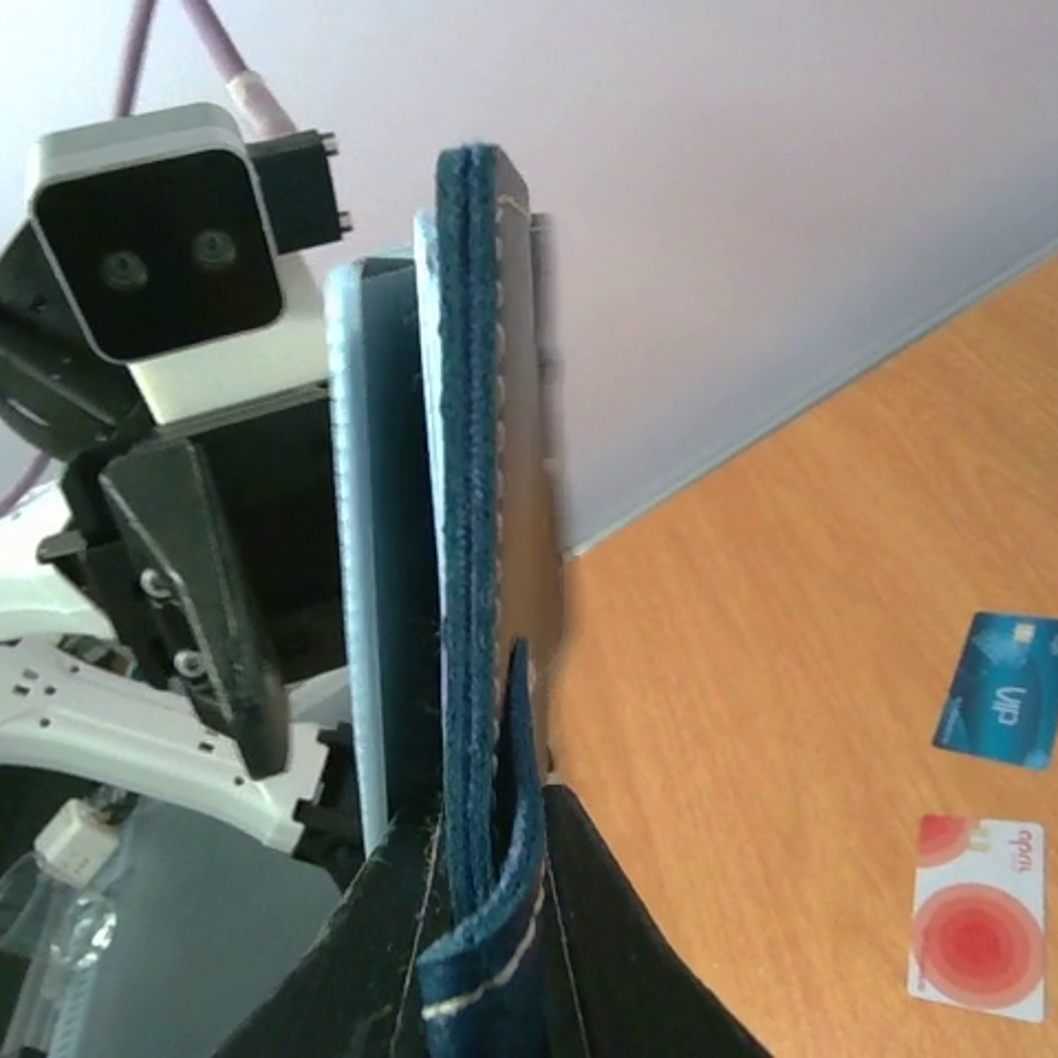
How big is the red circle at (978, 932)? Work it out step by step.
Physical span ≈ 5.1 cm
Endpoints: (978, 884), (978, 1006)
Apparent span = 1006 − 884 = 122 px
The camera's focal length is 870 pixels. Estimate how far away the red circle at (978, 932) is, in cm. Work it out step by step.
Distance = focal length × physical span / apparent span = 870 × 5.1 / 122 = 36.4 cm
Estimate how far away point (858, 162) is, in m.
0.631
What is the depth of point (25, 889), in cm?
79.7
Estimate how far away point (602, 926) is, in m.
0.062
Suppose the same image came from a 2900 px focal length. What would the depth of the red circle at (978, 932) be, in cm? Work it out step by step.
Distance = focal length × physical span / apparent span = 2900 × 5.1 / 122 = 121.2 cm
